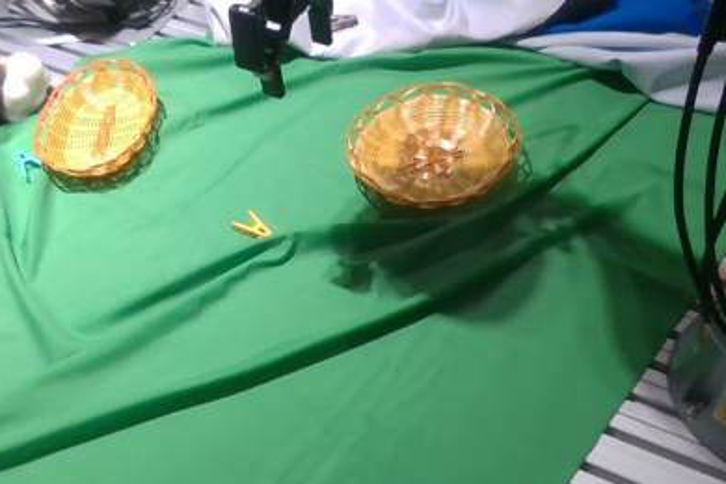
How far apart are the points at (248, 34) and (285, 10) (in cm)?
4.5
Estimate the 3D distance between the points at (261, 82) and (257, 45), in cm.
5.8
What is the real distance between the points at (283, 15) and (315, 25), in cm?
9.4
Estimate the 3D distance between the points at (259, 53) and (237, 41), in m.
0.02
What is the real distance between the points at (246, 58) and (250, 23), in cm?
4.0
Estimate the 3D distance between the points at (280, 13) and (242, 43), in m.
0.04
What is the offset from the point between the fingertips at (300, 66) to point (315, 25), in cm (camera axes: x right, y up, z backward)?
1.3, 4.3, -1.2
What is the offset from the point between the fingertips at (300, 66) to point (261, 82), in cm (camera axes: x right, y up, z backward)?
-3.0, -2.5, 4.5
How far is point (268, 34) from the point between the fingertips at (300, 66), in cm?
7.6
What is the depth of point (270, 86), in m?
0.79
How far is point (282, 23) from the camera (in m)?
0.76
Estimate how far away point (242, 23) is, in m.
0.73
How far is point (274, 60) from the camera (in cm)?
76.9
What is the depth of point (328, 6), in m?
0.83
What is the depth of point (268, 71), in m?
0.78
